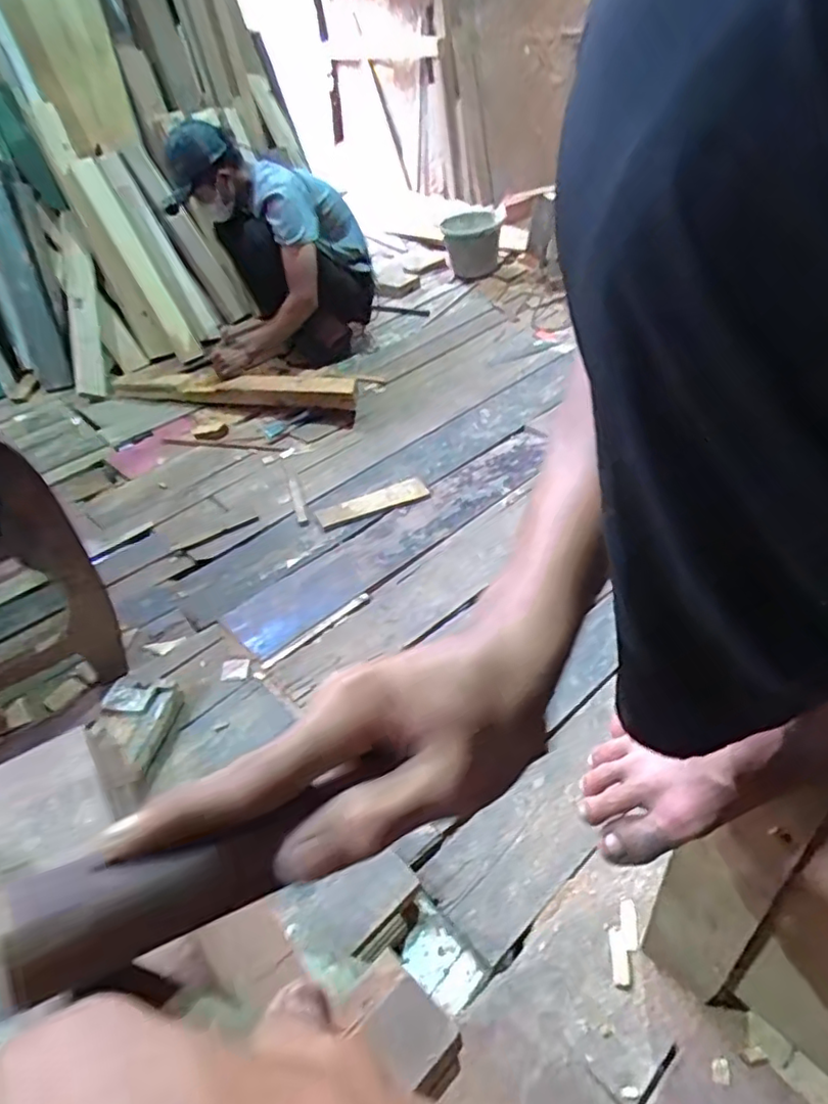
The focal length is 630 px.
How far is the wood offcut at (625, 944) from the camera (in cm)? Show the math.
Edge pixels: (624, 900), (624, 990)
Physical size ~ 11.9 cm
Size in the image = 990 - 900 = 90 px
Depth = focal length * physical size / size in the image = 630 * 11.9 / 90 = 83.3 cm
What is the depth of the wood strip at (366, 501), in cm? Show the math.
Edge pixels: (318, 520), (426, 486)
Physical size ~ 29.8 cm
Size in the image = sqrt((426 - 318)**2 + (520 - 486)**2) = 113 px
Depth = focal length * physical size / size in the image = 630 * 29.8 / 113 = 166.1 cm
